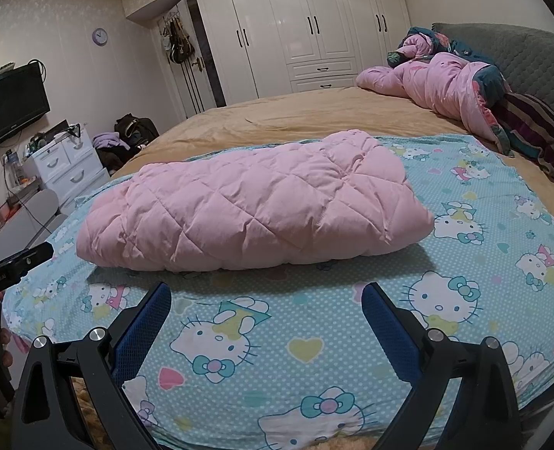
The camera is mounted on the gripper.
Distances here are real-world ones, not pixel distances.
dist the spot at (256, 405) to the spot at (409, 249) - 26.3 cm.
the spot at (408, 45) camera depth - 101.2 cm.
straight-line distance the spot at (265, 409) to the spot at (201, 186) - 29.7 cm.
the spot at (256, 405) observed depth - 17.3 cm.
the spot at (358, 354) / the spot at (457, 157) distance - 54.0 cm.
depth at the spot at (409, 249) - 28.4 cm.
sensor-to-spot at (265, 409) distance - 16.9 cm.
depth order the spot at (457, 157) vs the spot at (358, 354) - farther - The spot at (457, 157).
